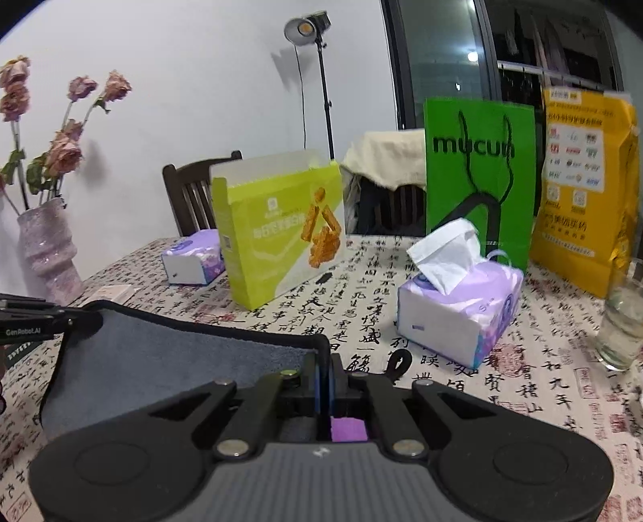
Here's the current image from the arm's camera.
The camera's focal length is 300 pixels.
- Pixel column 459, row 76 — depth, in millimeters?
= 1396
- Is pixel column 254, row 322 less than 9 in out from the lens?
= no
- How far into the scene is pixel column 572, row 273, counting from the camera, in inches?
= 14.1
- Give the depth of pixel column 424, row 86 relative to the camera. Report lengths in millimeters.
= 1518
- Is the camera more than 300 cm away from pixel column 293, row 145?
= no
